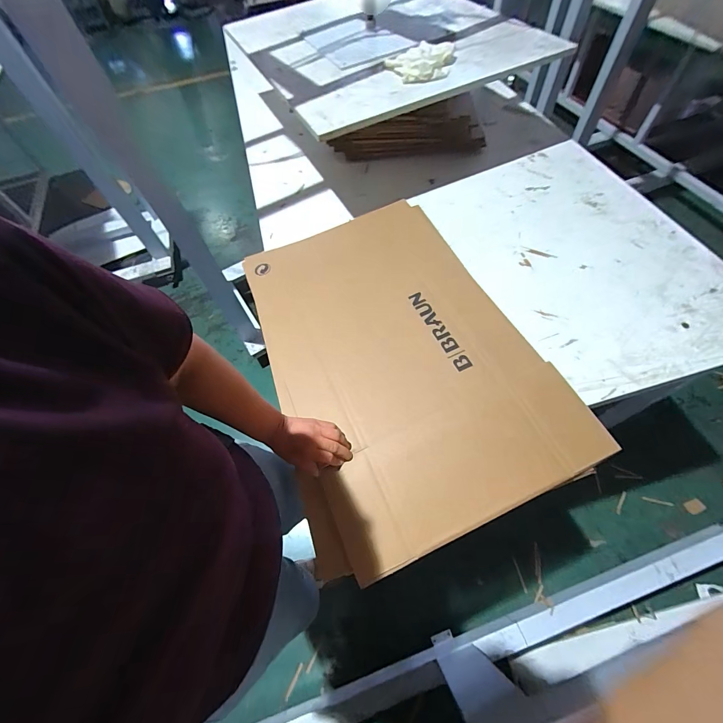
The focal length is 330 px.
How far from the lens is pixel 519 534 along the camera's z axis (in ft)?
3.689

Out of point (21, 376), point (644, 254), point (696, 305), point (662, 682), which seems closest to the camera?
point (21, 376)

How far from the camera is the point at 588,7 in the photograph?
1.670 metres

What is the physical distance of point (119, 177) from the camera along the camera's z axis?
164.6cm

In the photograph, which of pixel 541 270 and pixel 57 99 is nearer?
pixel 541 270

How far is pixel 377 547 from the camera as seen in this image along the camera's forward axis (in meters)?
0.509

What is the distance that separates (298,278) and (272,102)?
0.964 m

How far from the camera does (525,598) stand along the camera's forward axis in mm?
1041

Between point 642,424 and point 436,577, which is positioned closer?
point 436,577

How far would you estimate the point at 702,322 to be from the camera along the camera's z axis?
74.2 cm

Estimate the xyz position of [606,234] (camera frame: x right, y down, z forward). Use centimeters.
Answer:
(67.8, -35.3, 91.1)

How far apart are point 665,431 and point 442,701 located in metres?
1.257

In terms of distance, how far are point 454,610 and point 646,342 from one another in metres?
0.931

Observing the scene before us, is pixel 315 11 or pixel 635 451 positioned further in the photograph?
pixel 635 451

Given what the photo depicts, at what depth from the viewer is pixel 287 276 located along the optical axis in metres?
0.838

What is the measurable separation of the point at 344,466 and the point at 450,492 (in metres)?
0.183

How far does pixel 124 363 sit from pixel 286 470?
0.508 m

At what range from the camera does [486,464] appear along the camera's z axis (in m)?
0.554

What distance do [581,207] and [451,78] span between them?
1.790 feet

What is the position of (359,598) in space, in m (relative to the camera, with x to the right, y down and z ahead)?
(-0.007, 0.787, 1.090)

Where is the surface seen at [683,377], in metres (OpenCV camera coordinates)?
(0.665, 0.032, 0.679)

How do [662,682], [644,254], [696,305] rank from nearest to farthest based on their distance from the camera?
[662,682] → [696,305] → [644,254]

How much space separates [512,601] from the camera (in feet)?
3.387
